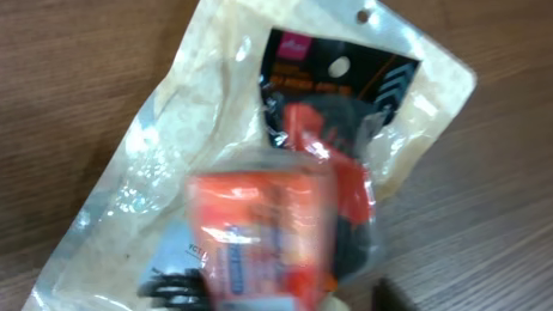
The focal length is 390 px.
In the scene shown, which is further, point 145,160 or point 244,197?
point 145,160

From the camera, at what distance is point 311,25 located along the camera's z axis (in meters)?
0.213

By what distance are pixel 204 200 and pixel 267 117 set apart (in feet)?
0.337

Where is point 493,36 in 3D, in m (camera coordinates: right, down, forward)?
(0.168, -0.092, 0.290)

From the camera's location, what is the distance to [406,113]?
21.8cm

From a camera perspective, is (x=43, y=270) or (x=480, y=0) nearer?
(x=43, y=270)

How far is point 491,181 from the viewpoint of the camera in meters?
0.274

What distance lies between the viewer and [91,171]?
0.635 ft

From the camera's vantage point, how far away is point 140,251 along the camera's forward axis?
0.598 ft

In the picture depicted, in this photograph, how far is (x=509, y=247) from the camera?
273mm

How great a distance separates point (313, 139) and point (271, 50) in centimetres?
4.5

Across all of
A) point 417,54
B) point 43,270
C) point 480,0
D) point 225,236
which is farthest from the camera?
point 480,0

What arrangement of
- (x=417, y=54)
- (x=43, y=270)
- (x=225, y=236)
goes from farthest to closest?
(x=417, y=54), (x=43, y=270), (x=225, y=236)

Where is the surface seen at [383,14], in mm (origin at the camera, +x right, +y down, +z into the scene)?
(61, -80, 218)

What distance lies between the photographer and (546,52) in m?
0.308

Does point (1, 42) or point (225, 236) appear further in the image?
point (1, 42)

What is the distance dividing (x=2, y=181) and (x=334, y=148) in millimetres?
152

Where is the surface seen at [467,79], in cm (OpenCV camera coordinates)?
(11.2, -4.4, 22.1)

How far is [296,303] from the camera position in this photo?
88 millimetres

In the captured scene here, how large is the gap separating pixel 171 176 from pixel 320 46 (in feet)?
0.305

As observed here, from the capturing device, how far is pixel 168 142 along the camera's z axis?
0.185 meters

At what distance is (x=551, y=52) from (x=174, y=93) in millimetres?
308

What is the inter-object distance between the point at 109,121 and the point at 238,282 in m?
0.141
